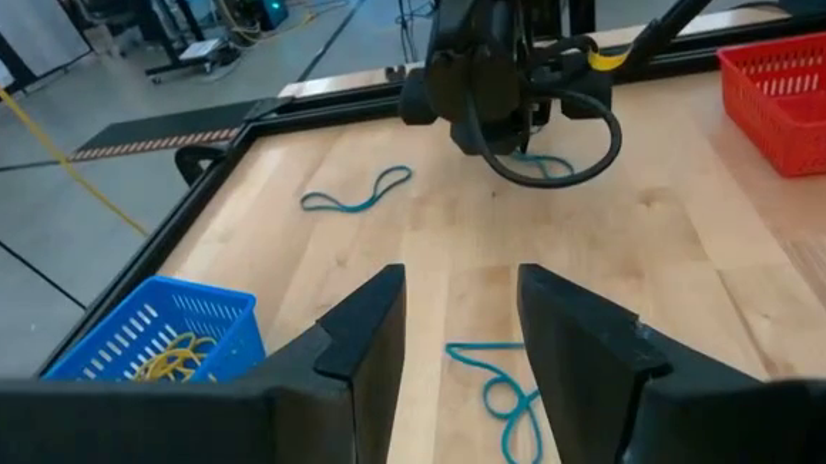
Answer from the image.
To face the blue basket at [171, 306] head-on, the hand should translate 20.5 centimetres to the left and 13.5 centimetres down.
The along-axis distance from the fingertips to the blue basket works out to 21.3 centimetres.
